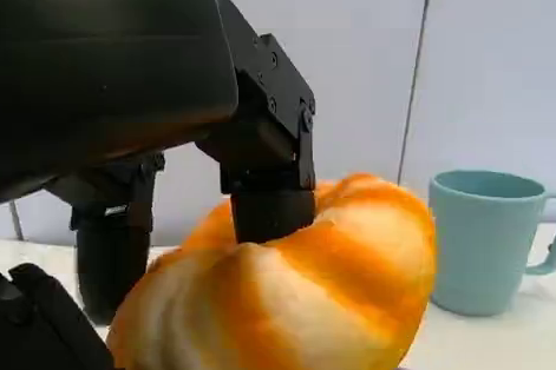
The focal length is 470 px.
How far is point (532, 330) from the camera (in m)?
0.344
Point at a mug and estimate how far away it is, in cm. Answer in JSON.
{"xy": [486, 242], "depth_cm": 33.4}
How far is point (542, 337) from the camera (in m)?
0.336
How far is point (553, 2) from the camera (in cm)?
41.7
